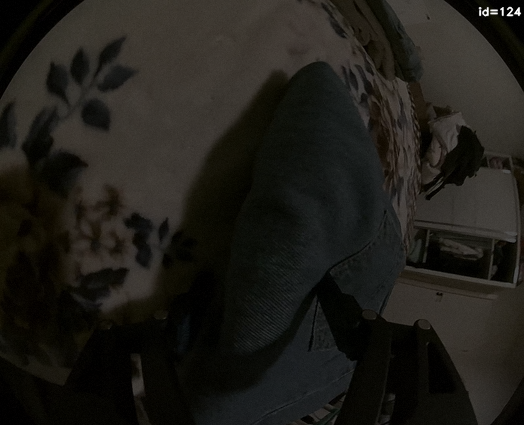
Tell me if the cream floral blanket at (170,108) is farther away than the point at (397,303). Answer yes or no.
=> no
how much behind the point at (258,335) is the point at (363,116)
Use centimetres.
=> Around 9.3 centimetres deeper.
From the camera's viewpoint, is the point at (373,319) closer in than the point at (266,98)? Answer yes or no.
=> yes
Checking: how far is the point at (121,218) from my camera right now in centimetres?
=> 8.2 centimetres or so.
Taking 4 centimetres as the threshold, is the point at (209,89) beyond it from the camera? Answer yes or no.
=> yes
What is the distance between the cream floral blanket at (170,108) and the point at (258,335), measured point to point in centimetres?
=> The distance is about 11.6 centimetres.
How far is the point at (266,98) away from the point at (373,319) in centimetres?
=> My estimate is 13.4 centimetres.
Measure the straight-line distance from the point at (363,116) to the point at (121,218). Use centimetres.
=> Somewhere around 22.6 centimetres.
